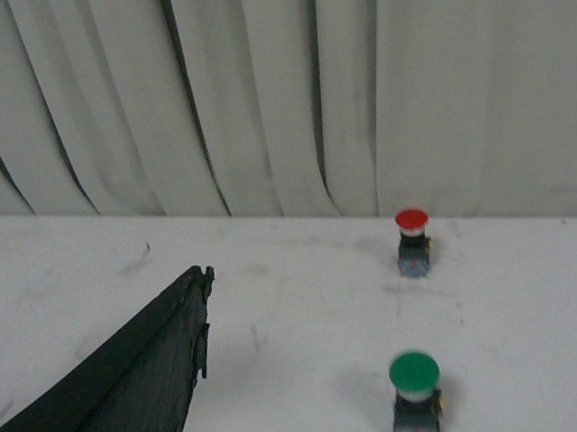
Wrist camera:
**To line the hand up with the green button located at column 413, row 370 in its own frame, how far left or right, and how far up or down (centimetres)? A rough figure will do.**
Right 4 centimetres, down 26 centimetres.

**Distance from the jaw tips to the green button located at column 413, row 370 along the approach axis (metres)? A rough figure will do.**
About 0.17 metres.

